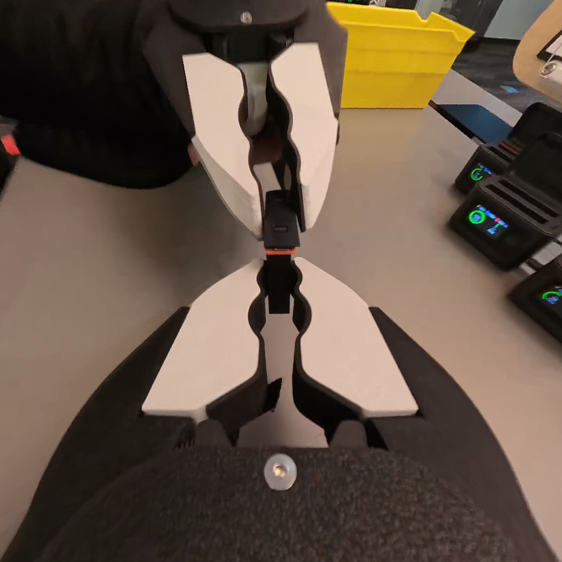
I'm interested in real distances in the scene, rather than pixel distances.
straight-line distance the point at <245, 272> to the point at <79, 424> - 7.1 cm.
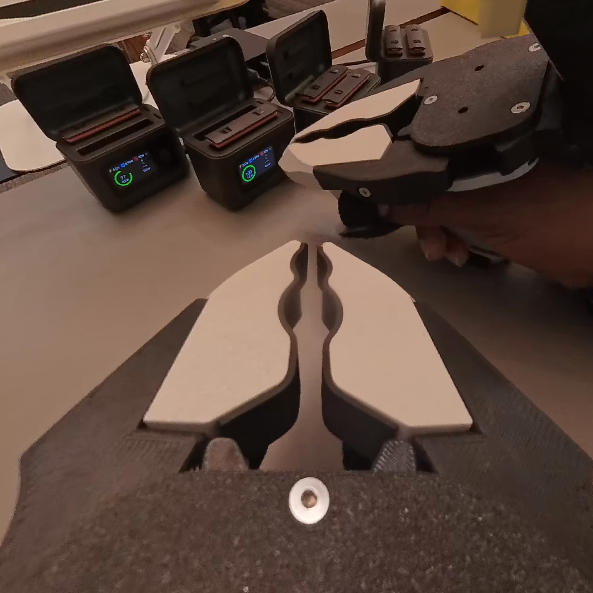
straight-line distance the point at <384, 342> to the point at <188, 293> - 16.5 cm.
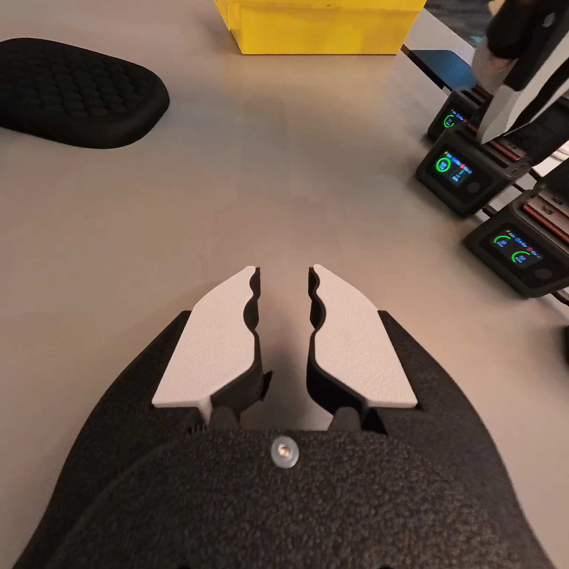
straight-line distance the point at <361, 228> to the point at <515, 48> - 14.5 cm.
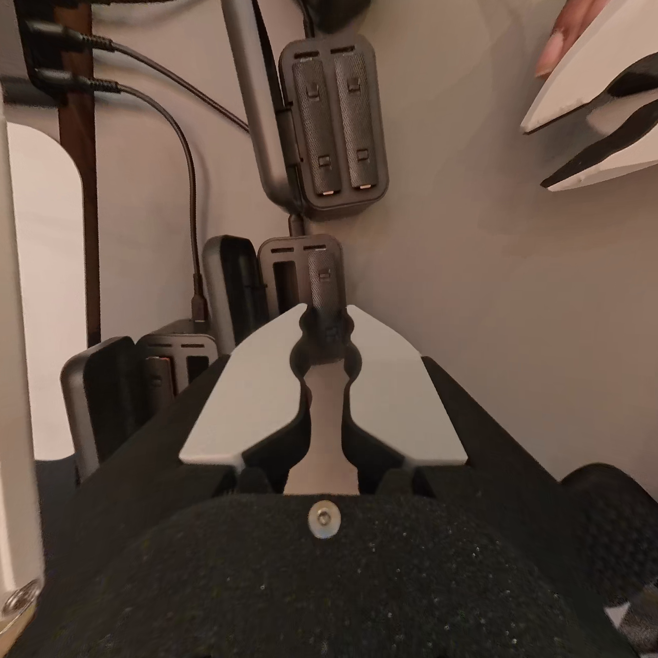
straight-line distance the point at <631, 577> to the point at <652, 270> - 32.1 cm.
